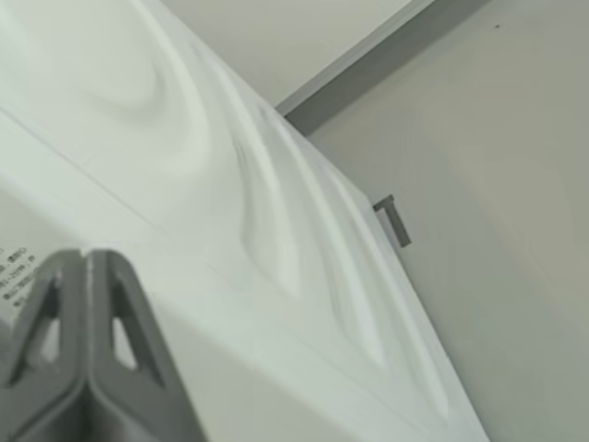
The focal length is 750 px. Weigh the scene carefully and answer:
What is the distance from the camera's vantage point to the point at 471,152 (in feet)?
2.696

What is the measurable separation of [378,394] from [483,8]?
0.597 metres

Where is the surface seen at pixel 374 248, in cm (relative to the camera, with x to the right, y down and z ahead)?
(6.3, 2.3, 70.0)

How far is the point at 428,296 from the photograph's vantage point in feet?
2.458

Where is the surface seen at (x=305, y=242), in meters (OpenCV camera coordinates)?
(0.006, 0.014, 0.546)

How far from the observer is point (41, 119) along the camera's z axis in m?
0.327

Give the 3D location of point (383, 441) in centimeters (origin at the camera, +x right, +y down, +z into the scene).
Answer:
(4.4, 11.7, 43.8)

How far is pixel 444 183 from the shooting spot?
0.820 meters

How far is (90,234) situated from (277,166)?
0.316m

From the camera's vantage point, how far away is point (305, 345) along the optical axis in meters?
0.429

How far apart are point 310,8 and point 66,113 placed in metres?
0.577

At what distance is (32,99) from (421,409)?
1.056 feet

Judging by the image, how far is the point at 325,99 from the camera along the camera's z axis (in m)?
1.026

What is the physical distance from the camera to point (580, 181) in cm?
73.0

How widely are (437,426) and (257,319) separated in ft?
0.625

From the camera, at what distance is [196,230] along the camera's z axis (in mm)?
399

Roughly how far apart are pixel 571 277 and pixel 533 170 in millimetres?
121

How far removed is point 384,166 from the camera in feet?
2.921
